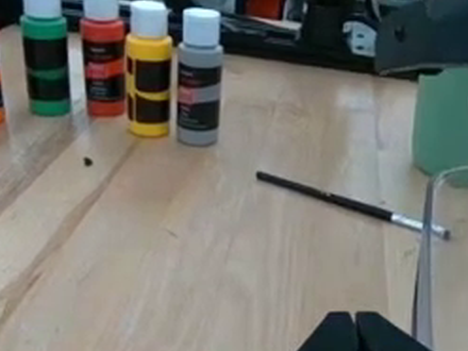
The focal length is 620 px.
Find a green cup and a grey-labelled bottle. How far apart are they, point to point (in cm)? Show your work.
Green cup: at (453, 140), depth ≈ 46.5 cm
Grey-labelled bottle: at (199, 87), depth ≈ 46.8 cm
Offset in the image plane ≈ 19.8 cm
Depth offset = 46.8 - 46.5 = 0.3 cm
Straight-line distance = √(offset in the image plane² + depth offset²) = √(19.8² + 0.3²) = 19.8 cm
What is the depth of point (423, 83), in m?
0.47
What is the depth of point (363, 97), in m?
0.63
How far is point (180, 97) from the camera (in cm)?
47.7
